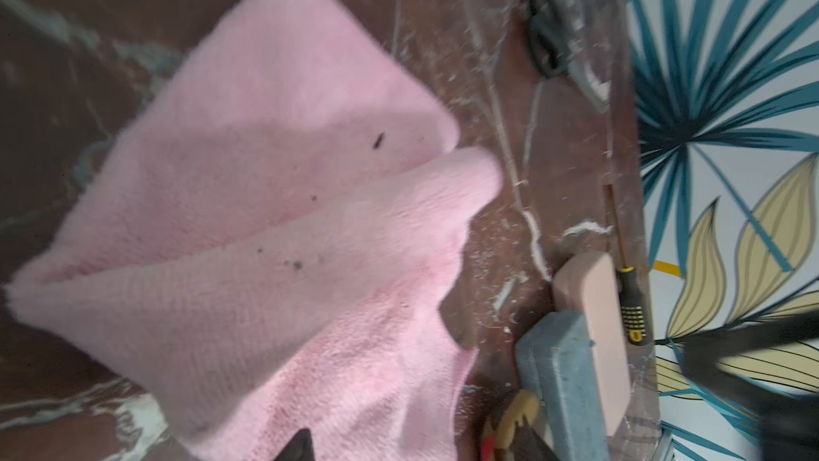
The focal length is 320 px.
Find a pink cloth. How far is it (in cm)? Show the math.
Location: (267, 156)
Edges: (133, 124), (464, 378)
Size in the image = √((464 − 133)² + (378 − 124)²) = 417 px
Physical size ≈ 19.2 cm
Distance from the camera = focal length × physical size / size in the image = 320 × 19.2 / 417 = 14.7 cm
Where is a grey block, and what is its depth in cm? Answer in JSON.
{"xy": [556, 364], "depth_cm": 23.2}
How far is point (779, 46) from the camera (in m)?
0.396
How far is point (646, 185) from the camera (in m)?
0.518
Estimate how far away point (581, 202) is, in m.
0.337
